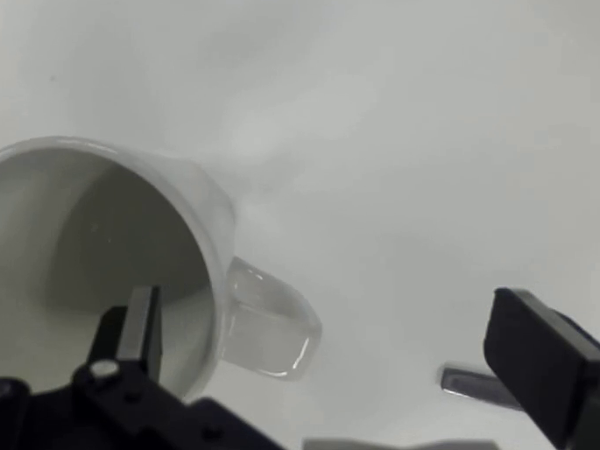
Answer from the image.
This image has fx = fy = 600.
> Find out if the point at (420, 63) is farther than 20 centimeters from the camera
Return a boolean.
true
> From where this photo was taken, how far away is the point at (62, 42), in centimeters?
25.0 centimeters
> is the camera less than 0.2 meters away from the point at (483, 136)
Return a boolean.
false
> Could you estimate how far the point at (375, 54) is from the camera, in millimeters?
247 millimeters
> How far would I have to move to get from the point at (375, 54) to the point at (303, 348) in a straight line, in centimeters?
12.6 centimeters
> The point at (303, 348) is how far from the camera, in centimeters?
18.4 centimeters
